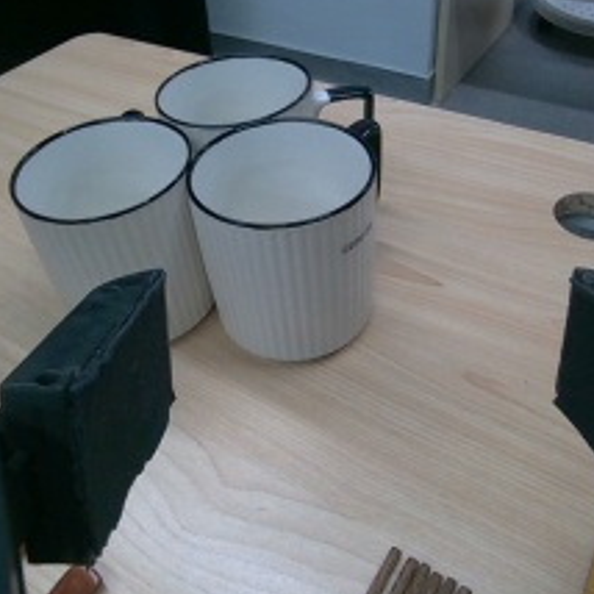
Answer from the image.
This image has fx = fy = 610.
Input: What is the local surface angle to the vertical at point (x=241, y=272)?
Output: 2 deg
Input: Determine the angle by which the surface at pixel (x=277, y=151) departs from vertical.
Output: 24 deg
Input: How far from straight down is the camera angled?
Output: 44 deg
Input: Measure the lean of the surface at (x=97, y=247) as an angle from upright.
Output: 2 deg
